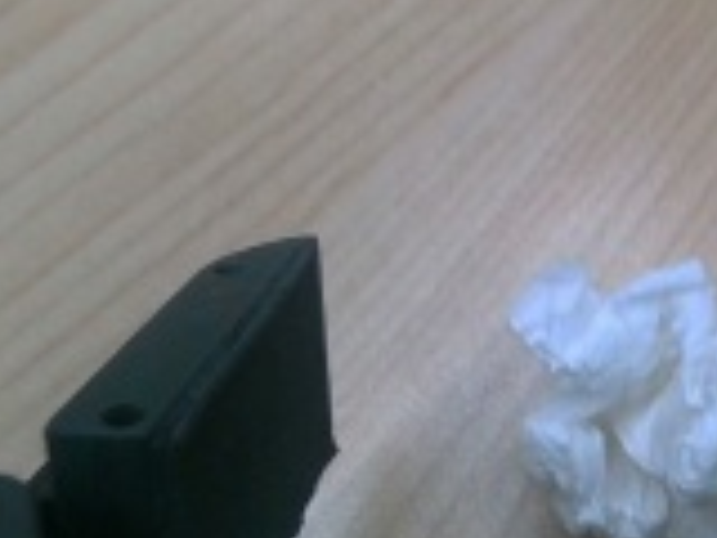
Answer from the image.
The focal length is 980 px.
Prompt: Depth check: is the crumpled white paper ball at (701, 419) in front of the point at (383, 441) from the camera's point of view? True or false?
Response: true

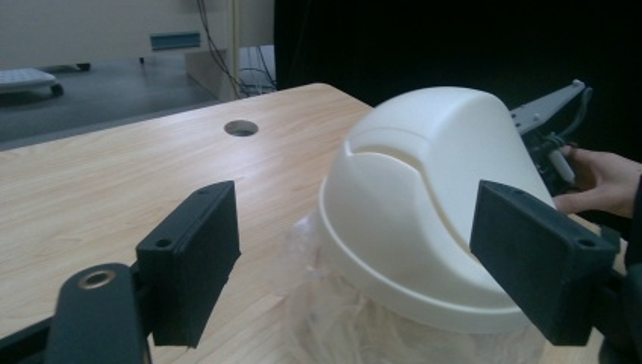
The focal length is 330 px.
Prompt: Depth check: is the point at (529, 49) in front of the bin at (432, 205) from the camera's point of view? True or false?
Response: false

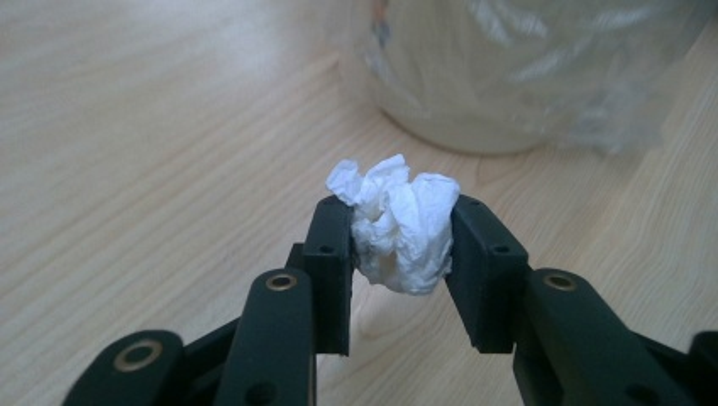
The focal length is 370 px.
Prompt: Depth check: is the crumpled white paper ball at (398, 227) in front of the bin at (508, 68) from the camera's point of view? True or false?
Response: true

